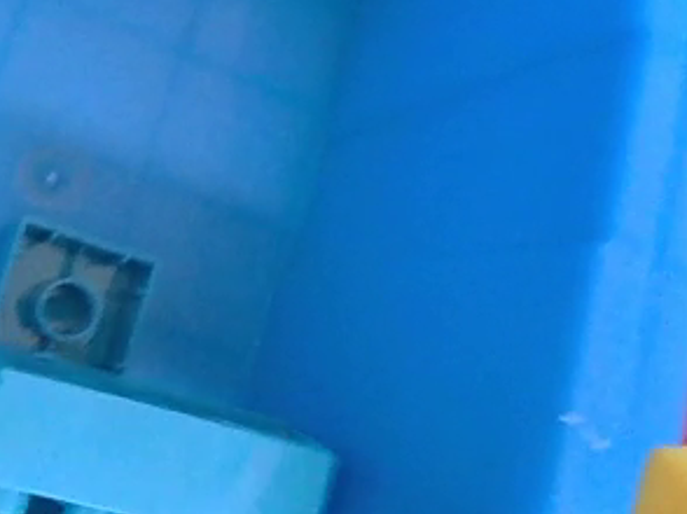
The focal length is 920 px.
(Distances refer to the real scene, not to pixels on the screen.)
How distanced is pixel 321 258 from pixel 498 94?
0.204ft

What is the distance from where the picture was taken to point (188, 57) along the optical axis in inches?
8.95

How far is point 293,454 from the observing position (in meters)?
0.17

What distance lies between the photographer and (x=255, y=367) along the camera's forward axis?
23.1 centimetres

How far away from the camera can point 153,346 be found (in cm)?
21.9

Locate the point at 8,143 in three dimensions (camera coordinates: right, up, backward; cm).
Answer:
(-7.8, 2.6, -20.5)

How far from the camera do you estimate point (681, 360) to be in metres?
0.15

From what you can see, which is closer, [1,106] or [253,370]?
[1,106]

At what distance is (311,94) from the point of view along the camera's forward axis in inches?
9.59

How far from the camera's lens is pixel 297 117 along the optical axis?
241mm

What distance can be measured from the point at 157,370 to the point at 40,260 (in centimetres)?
4.1

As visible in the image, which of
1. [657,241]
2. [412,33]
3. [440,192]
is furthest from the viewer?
[412,33]

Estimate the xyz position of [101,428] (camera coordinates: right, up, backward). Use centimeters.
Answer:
(-4.2, -3.0, -16.1)

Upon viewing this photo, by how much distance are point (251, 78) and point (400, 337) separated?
0.09 meters

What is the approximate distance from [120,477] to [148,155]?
0.09 m

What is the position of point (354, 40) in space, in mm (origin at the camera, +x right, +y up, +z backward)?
(3, 59, -248)

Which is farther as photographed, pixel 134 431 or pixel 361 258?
pixel 361 258

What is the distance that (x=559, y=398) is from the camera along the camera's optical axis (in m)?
0.14

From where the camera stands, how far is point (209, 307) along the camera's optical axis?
227mm

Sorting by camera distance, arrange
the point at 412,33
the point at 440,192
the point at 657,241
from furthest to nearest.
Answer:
the point at 412,33, the point at 440,192, the point at 657,241

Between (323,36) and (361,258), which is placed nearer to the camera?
(361,258)

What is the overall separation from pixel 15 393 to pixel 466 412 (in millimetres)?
75

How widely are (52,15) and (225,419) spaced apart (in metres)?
0.11
